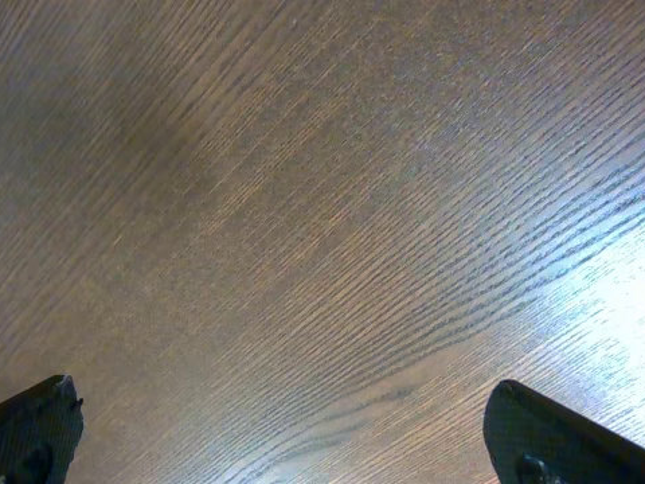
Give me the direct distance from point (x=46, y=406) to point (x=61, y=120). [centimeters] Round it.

19 cm.

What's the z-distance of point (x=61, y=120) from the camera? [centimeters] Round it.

22 cm.

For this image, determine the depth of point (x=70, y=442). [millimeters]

87 mm.

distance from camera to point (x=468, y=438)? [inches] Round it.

10 in.

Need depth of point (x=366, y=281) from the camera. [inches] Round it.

9 in.

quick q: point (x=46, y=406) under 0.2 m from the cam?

Yes.

